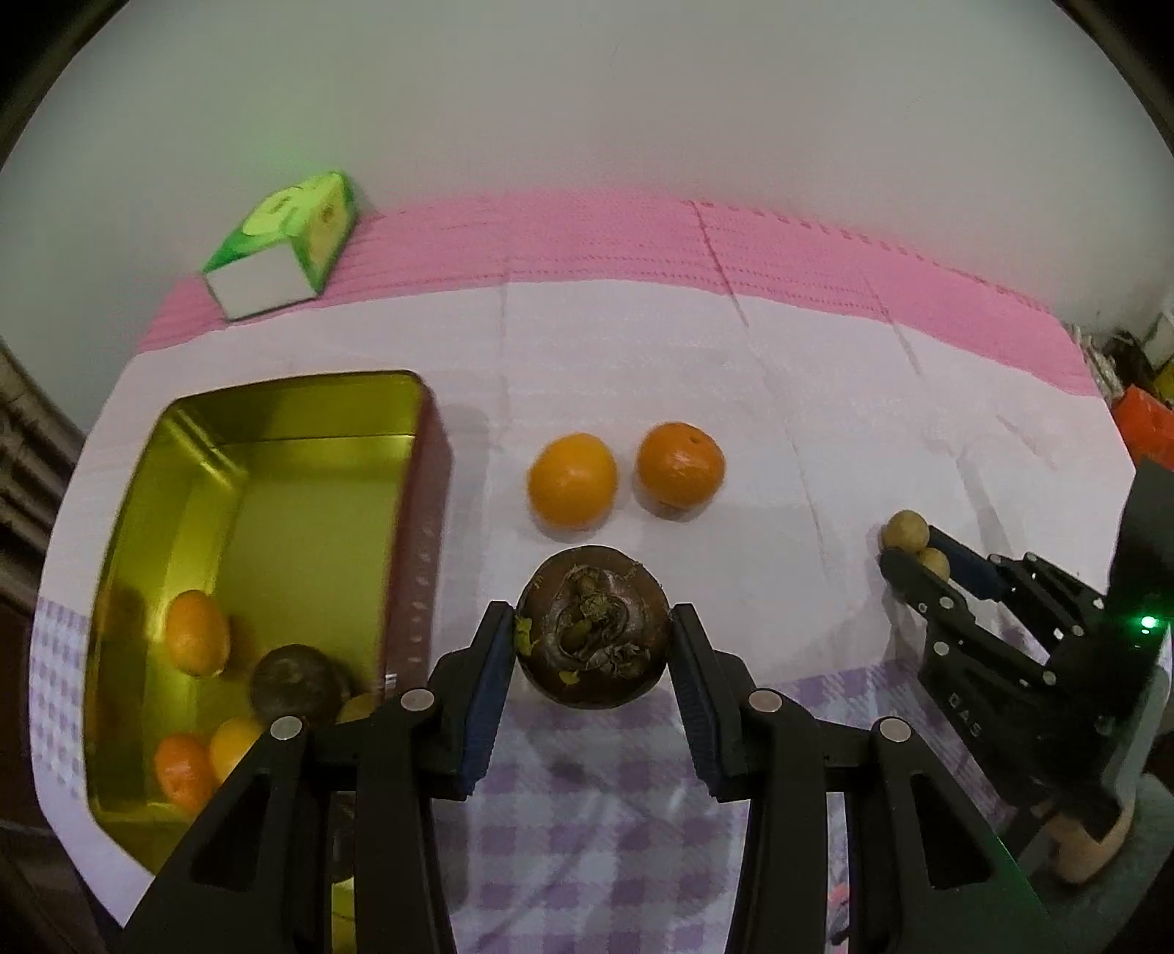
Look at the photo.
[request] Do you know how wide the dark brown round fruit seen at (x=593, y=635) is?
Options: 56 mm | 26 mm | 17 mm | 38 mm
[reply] 38 mm
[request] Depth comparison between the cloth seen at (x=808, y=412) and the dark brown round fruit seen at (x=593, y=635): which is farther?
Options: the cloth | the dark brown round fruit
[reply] the cloth
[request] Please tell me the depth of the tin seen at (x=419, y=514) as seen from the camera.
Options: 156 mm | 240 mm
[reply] 156 mm
